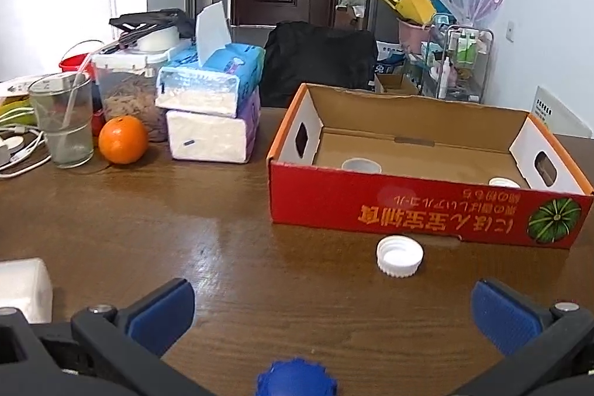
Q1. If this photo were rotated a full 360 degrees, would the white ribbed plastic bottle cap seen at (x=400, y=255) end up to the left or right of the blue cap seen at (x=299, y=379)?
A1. Right

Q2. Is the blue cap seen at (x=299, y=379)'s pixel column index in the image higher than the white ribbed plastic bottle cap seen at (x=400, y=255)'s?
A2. No

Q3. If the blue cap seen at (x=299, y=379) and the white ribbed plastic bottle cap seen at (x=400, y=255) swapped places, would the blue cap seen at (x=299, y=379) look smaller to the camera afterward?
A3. Yes

